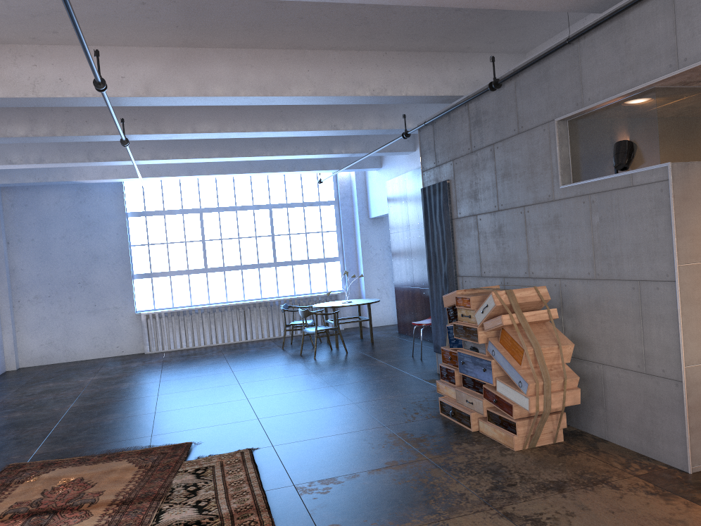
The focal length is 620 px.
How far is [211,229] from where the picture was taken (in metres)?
13.9

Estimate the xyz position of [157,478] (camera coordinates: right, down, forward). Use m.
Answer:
(-1.56, 1.75, 5.09)

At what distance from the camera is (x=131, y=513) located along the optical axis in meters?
4.38

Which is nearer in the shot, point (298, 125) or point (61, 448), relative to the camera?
point (61, 448)

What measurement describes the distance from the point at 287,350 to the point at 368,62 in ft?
20.8

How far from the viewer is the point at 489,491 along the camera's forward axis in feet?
13.8

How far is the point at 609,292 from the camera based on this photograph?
485cm

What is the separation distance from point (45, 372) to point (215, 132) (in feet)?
20.9

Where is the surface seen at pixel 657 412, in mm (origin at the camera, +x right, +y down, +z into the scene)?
(2243, 1094, 4441)

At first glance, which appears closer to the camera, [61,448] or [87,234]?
[61,448]

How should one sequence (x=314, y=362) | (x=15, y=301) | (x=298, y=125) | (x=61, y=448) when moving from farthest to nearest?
(x=15, y=301) → (x=314, y=362) → (x=298, y=125) → (x=61, y=448)

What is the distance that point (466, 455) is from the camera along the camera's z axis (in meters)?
4.99

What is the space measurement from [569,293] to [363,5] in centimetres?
321

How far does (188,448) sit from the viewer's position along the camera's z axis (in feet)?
19.2

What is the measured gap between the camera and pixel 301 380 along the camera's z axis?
28.8ft

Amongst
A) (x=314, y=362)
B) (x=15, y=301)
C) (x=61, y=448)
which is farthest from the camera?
(x=15, y=301)

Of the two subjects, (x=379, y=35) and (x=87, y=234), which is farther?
(x=87, y=234)

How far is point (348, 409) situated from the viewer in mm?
6874

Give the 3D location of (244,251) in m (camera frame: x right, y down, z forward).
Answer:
(-2.37, -0.27, 14.10)

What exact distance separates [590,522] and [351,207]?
1148cm

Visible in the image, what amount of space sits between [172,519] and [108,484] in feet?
3.61

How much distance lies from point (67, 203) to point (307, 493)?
34.6 feet

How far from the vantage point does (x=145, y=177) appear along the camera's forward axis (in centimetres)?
1192
